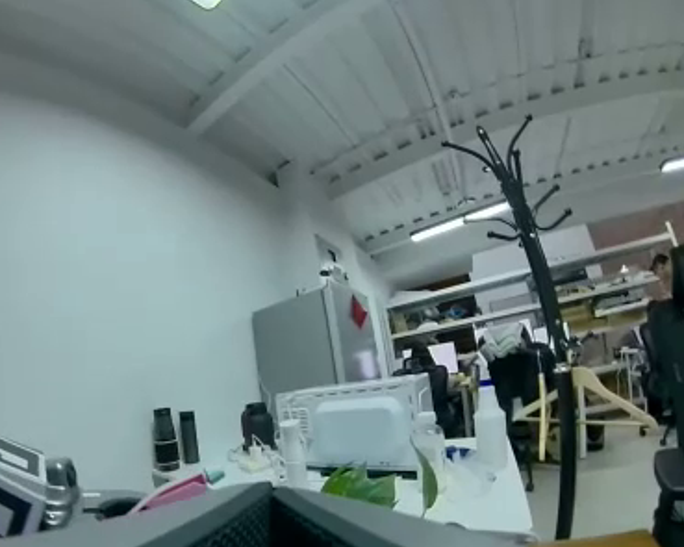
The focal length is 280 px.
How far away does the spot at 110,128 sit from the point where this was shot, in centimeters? From where the picture was taken, the spot at 110,128 is about 106.9 centimeters away.
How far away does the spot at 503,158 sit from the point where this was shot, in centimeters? From where the picture was taken, the spot at 503,158 is about 279.3 centimeters away.
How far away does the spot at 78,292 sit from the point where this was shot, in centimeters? From where the picture was taken, the spot at 78,292 is about 73.0 centimeters away.
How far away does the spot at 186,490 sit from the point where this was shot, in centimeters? From where the picture was taken, the spot at 186,490 is about 14.1 centimeters away.
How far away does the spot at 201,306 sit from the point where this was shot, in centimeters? From where the picture was taken, the spot at 201,306 is about 122.4 centimeters away.
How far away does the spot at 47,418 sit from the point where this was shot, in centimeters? From where the picture was taken, the spot at 47,418 is about 47.4 centimeters away.
